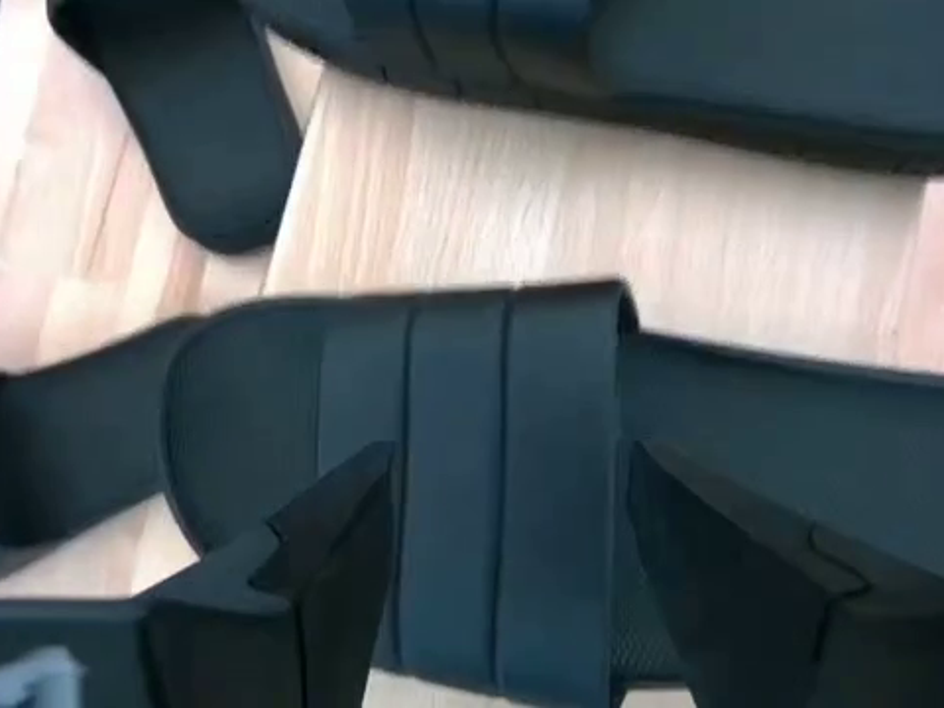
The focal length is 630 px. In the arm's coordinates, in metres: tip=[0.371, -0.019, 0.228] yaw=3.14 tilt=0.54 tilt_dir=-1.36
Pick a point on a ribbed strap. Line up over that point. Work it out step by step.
Ribbed strap: pixel (486, 453)
Spot straight below the gripper: (515, 461)
Gap right in the picture ≈ -0.007 m
Gap up in the picture ≈ 0.002 m
Picture right, in the arm's axes = (cos(yaw), sin(yaw)) = (cos(3.14), sin(3.14)) = (-1.000, 0.002)
Picture up, in the arm's axes = (-sin(yaw), cos(yaw)) = (-0.002, -1.000)
Move = gap right * picture right + gap up * picture up = -0.007 * (-1.000, 0.002) + 0.002 * (-0.002, -1.000) = (0.007, -0.002) m
New position = tip + move = (0.371, -0.019) + (0.007, -0.002) = (0.378, -0.021) m
Length of the move = sqrt(0.007^2 + (-0.002)^2) = 0.007 m
Lined up to begin with (within 0.02 m)? 0.007 < 0.02, so yes
